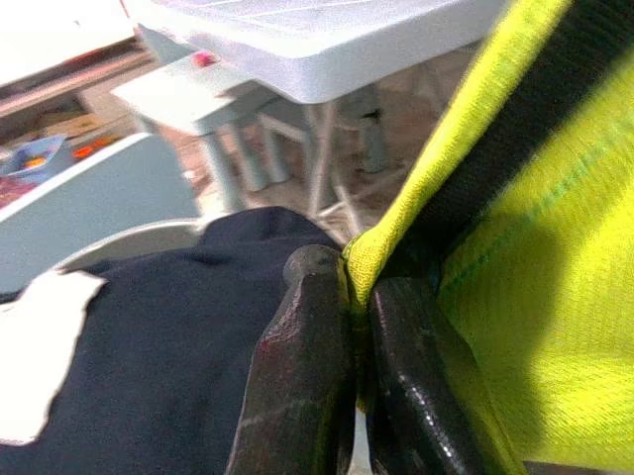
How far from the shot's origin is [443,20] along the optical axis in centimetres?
36.3

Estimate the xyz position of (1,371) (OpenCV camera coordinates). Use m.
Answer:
(-0.222, 0.095, 0.280)

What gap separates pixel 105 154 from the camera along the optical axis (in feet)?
1.673

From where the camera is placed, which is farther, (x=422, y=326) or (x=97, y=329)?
(x=97, y=329)

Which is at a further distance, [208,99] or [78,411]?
[208,99]

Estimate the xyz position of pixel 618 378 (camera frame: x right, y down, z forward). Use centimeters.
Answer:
(5.9, 2.8, 7.9)

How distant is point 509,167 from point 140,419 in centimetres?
25.7

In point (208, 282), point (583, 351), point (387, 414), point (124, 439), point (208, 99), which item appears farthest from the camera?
point (208, 99)

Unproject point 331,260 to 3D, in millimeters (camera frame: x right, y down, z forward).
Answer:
(2, 5, 82)

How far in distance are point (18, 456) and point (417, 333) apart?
0.293m

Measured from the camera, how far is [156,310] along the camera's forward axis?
292mm

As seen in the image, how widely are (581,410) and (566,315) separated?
0.019 m

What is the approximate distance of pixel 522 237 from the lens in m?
0.085

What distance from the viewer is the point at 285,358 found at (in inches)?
2.40

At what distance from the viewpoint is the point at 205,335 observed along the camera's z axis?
0.279 m

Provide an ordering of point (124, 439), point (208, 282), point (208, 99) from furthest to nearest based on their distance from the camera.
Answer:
1. point (208, 99)
2. point (208, 282)
3. point (124, 439)

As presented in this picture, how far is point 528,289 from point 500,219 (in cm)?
1.8

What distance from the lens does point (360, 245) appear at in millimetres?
82

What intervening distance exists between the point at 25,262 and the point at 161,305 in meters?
0.266

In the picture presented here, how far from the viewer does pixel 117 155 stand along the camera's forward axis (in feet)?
1.687

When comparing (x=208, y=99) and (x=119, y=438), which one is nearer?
(x=119, y=438)

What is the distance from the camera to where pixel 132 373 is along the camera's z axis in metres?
0.262

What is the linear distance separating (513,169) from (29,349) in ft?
1.106
